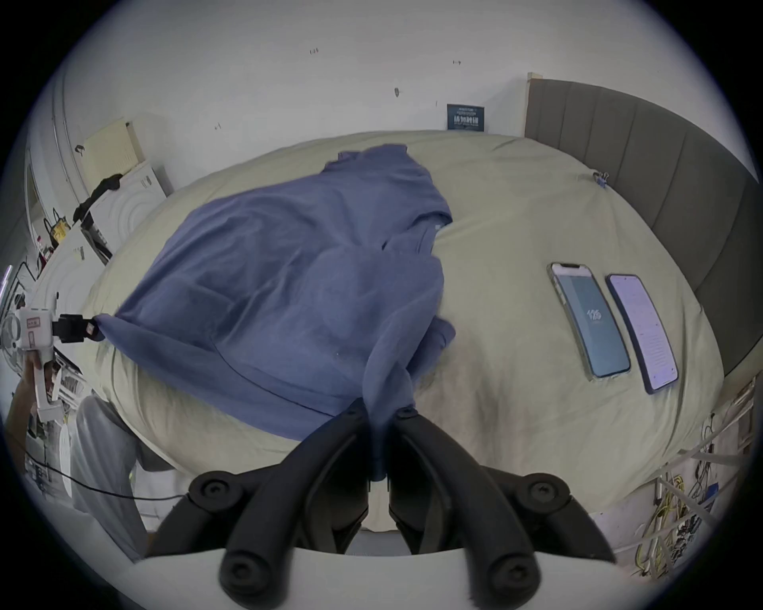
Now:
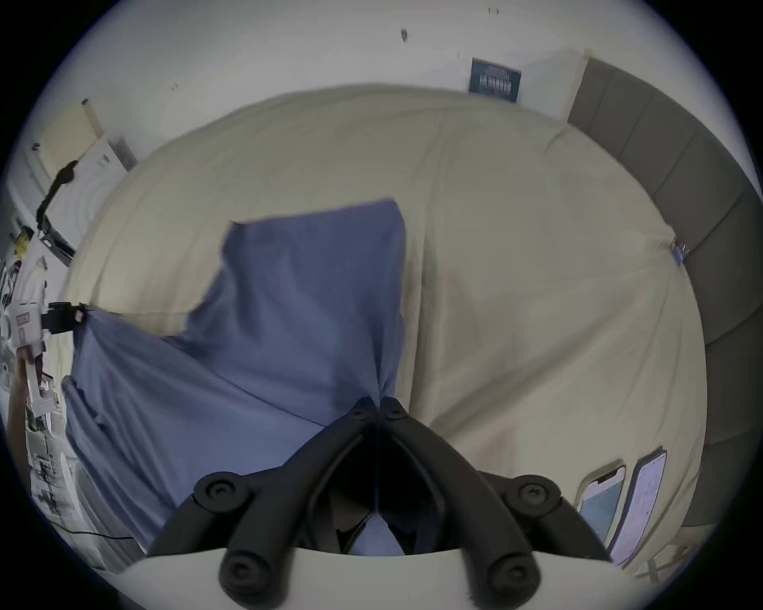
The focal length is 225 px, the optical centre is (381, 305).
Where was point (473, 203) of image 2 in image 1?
[446, 174]
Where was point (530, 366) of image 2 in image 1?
[481, 214]
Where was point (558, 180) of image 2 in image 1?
[496, 164]
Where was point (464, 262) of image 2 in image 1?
[443, 189]
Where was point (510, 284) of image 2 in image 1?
[466, 194]
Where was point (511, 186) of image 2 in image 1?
[466, 168]
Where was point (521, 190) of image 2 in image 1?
[472, 169]
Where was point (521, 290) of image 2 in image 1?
[471, 195]
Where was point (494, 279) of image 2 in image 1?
[457, 193]
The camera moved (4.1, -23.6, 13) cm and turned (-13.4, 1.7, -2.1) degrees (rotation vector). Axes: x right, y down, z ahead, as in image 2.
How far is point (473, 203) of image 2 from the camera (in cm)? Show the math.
In image 1: (446, 174)
Lens distortion: too large to triangulate
Depth by eye ≈ 18.6 cm
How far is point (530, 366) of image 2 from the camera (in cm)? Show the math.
In image 1: (481, 214)
Lens distortion: too large to triangulate
Depth by eye ≈ 13.1 cm
